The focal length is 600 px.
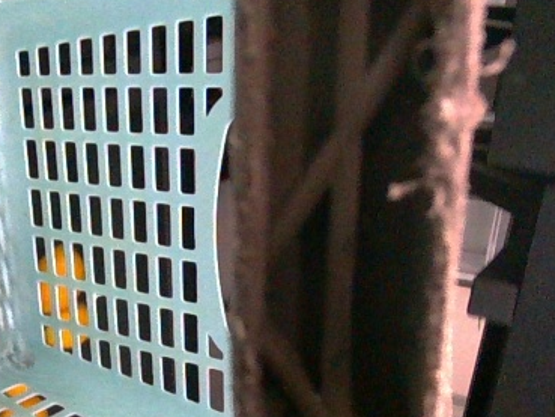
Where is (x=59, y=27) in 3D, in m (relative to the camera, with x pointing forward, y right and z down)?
(0.293, -0.105, -0.087)

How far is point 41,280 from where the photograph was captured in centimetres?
33.6

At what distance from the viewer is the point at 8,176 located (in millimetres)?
328

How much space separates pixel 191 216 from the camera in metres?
0.44

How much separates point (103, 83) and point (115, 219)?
0.218 feet

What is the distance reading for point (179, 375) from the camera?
0.982 ft

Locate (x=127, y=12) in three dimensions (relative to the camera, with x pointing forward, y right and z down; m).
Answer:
(0.273, -0.067, -0.086)

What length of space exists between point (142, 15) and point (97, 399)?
0.20 meters

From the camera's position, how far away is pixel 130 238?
30.0 cm

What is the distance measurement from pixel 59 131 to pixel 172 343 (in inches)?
4.90

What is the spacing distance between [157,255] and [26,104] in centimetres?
11.1

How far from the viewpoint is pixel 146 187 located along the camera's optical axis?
29.1 cm

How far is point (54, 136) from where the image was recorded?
312mm

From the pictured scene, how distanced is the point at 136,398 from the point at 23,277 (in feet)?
0.32

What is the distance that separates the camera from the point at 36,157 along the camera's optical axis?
0.33 meters

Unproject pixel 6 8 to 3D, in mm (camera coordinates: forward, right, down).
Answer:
(295, -132, -97)

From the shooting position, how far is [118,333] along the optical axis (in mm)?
316

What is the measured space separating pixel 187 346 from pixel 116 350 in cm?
4.9
